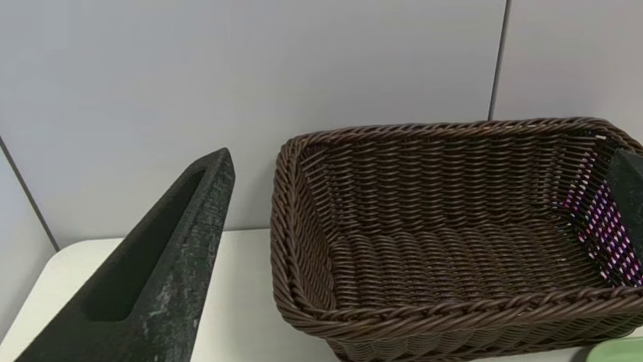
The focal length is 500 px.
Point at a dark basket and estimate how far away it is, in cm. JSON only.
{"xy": [458, 251], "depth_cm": 45.1}
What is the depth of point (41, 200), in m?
0.452
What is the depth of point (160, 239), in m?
0.088
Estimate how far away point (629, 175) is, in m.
0.110
